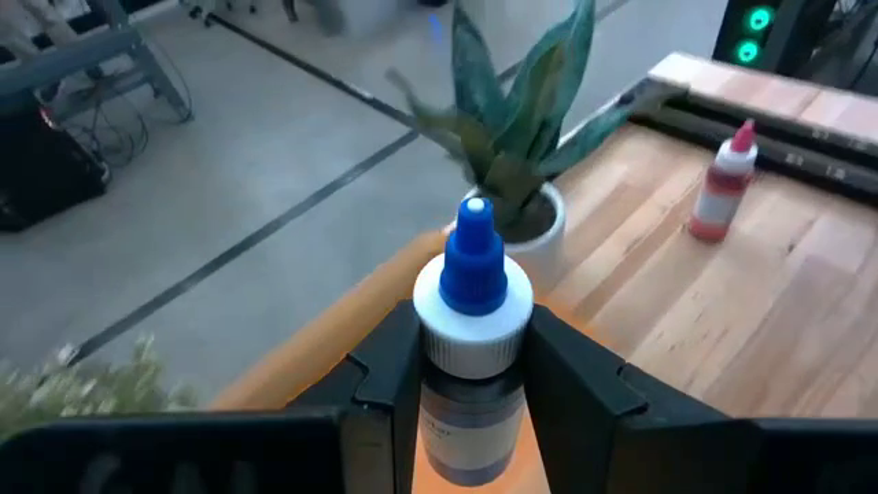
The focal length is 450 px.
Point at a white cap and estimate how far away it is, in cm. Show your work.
Position in the image: (471, 342)
Endpoints: (419, 315), (529, 320)
Size in the image = sqrt((529 - 419)^2 + (320 - 315)^2) = 110 px
Actual size ≈ 2.3 cm
Depth = focal length * actual size / size in the image = 450 * 2.3 / 110 = 9.4 cm
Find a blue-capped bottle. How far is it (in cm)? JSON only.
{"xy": [473, 290], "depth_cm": 9.0}
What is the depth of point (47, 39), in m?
2.095
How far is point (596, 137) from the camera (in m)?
0.293
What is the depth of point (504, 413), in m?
0.108
